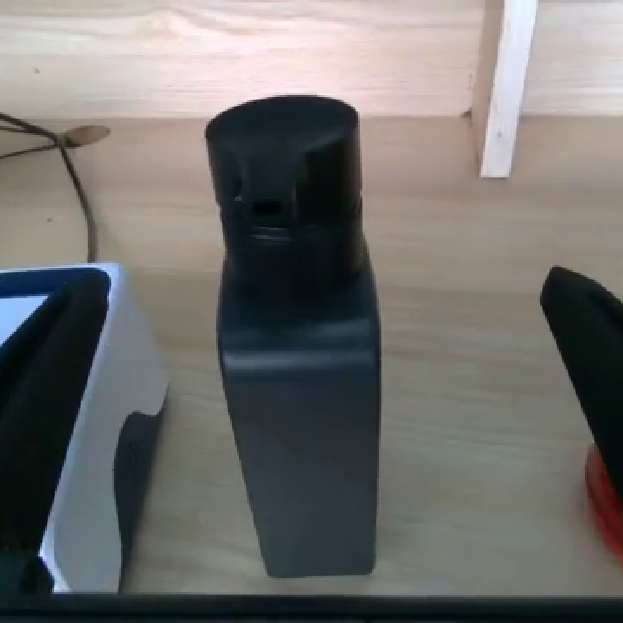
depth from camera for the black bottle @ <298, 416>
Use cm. About 12.8 cm from the camera.
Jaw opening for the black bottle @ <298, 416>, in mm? Looks like 34 mm.
